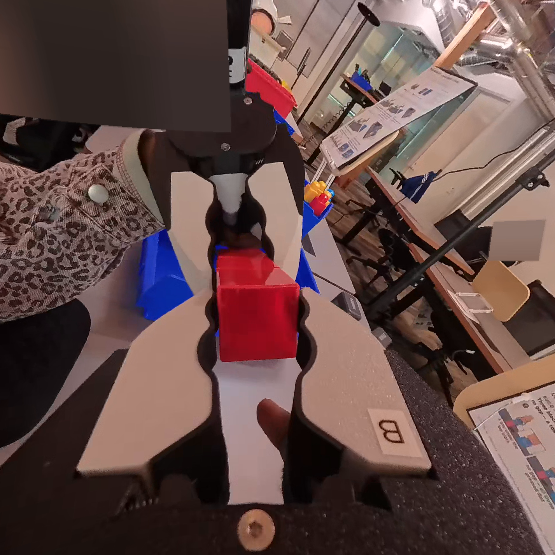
<question>How far is the blue bin at [163, 280] located from point [456, 368], in centimeters?</question>
<answer>349.1 centimeters.</answer>
<question>The blue bin at [163, 280] or point [340, 273], farther from camera?</question>
<answer>Point [340, 273].</answer>
<question>i need the depth for point [420, 19]
I need it in centimeters.</question>
<answer>553.6 centimeters.</answer>
<question>Depth of point [359, 140] from the viewer, in centimeters?</question>
<answer>119.1 centimeters.</answer>
<question>Is point [46, 240] less than 10 centimeters out from the lens? Reply YES or NO.</question>
<answer>NO.</answer>
<question>Estimate the distance from the camera to point [445, 99]. I need it in centimeters.</question>
<answer>105.7 centimeters.</answer>
